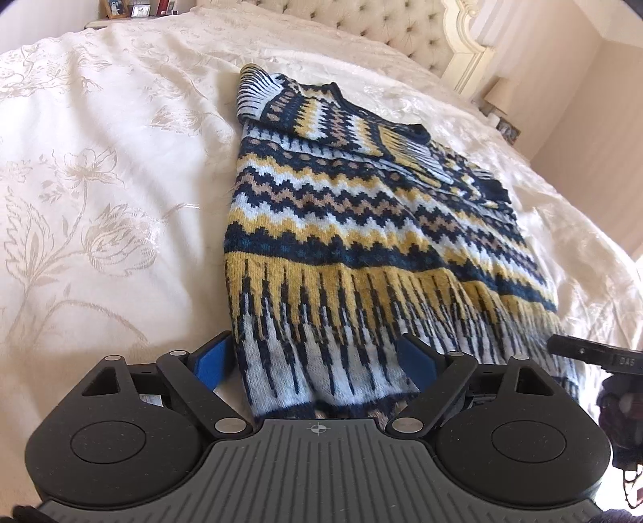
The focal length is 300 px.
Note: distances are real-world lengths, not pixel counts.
Tell me how far it is between the spot at pixel (116, 400) and the spot at pixel (332, 77). A rough figure will do. Answer in a sentence.
=> The estimated distance from the spot at pixel (332, 77) to the spot at pixel (116, 400) is 651 millimetres.
If I'm looking through this camera, how far away is the spot at pixel (318, 283)? A rough figure will do. Answer in a sentence.
=> In camera coordinates, the spot at pixel (318, 283) has a depth of 167 millimetres.
Please tell me whether the spot at pixel (332, 77) or the spot at pixel (273, 223) is farther from the camera. Answer in a sentence.
=> In terms of distance to the camera, between the spot at pixel (332, 77) and the spot at pixel (273, 223) the larger belongs to the spot at pixel (332, 77).
Work out which of the spot at pixel (491, 99) and the spot at pixel (116, 400) is closer to the camera. Answer in a sentence.
=> Comparing how far the spot at pixel (491, 99) and the spot at pixel (116, 400) are from the camera, the nearer is the spot at pixel (116, 400).
Compare the depth of the spot at pixel (424, 515) and the spot at pixel (281, 98); which is closer to the camera? Answer in a sentence.
=> In the comparison between the spot at pixel (424, 515) and the spot at pixel (281, 98), the closer to the camera is the spot at pixel (424, 515).
Roughly how far is the spot at pixel (281, 98) from the spot at pixel (424, 515) in the actual scene? A rough figure will do. Answer in a sentence.
=> The vector from the spot at pixel (281, 98) to the spot at pixel (424, 515) has a length of 375 millimetres.
